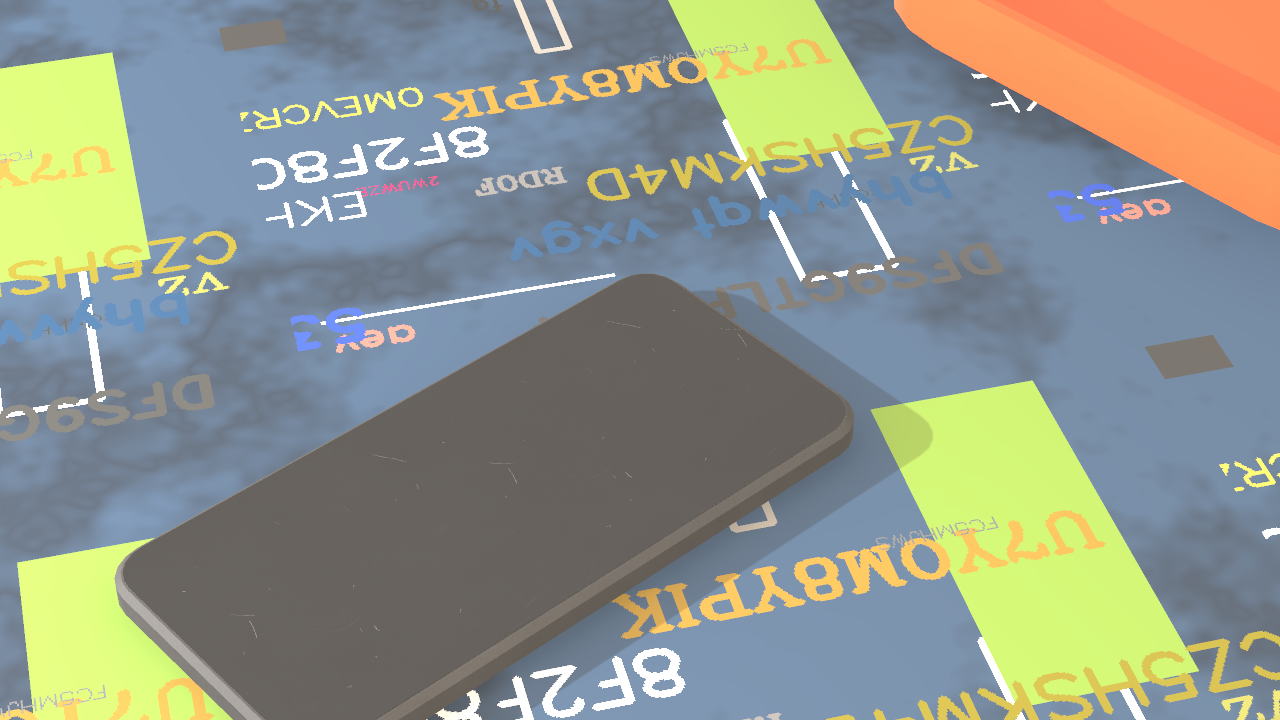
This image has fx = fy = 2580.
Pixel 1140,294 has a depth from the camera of 25 inches.
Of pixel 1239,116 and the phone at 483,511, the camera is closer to the phone at 483,511.
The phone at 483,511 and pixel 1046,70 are 9 inches apart.
